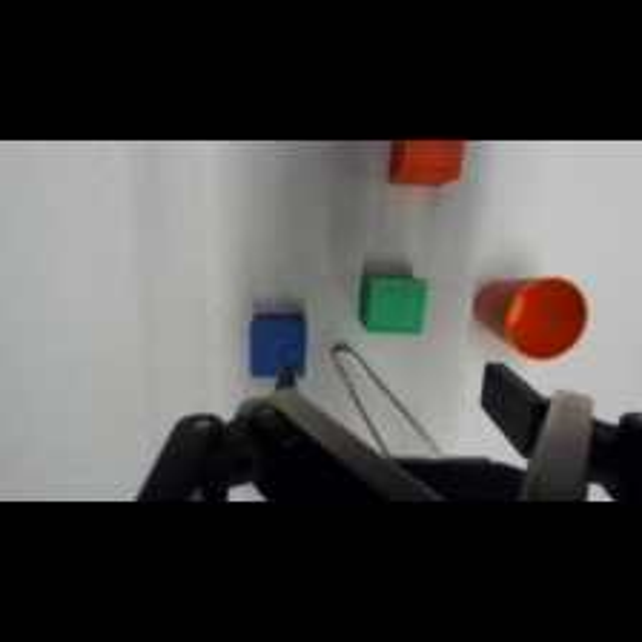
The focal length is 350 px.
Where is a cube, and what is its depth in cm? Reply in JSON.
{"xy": [388, 305], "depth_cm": 34.0}
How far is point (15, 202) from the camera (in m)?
0.341
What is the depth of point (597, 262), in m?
0.399
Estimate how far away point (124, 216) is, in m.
0.351
